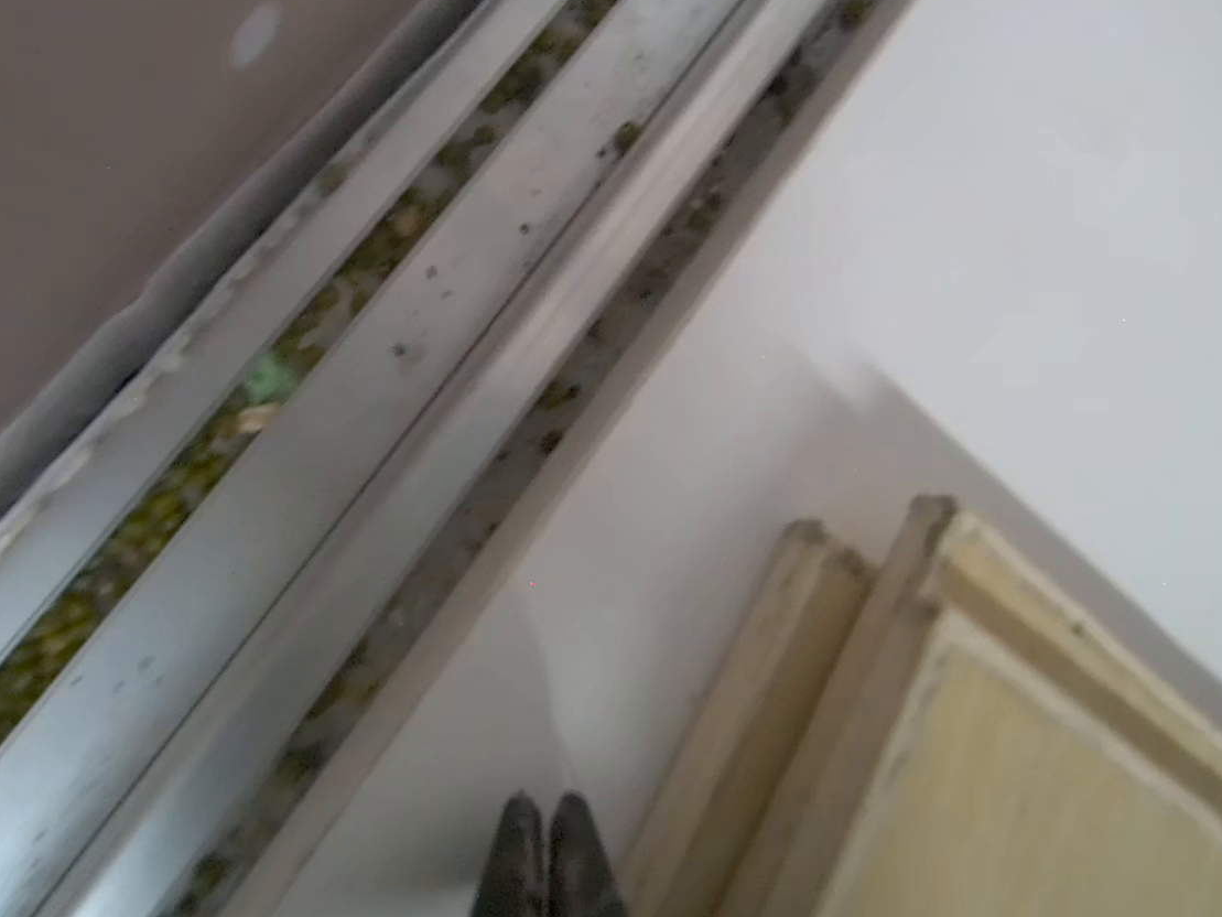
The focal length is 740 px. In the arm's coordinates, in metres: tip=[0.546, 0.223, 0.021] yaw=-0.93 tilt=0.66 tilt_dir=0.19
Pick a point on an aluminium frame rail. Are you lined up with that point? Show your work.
Aluminium frame rail: pixel (403, 359)
Spot straight below the gripper: (532, 819)
Gap right in the picture ~ -0.012 m
Gap up in the picture ~ 0.065 m
Picture right, in the arm's axes = (cos(yaw), sin(yaw)) = (cos(-0.93), sin(-0.93)) = (0.598, -0.802)
Picture up, in the arm's axes = (-sin(yaw), cos(yaw)) = (0.802, 0.598)
Move = gap right * picture right + gap up * picture up = -0.012 * (0.598, -0.802) + 0.065 * (0.802, 0.598) = (0.045, 0.048) m
New position = tip + move = (0.546, 0.223) + (0.045, 0.048) = (0.591, 0.271) m
Length of the move = sqrt(0.045**2 + 0.048**2) = 0.066 m
Lined up (within 0.02 m)? 0.066 >= 0.02, so no
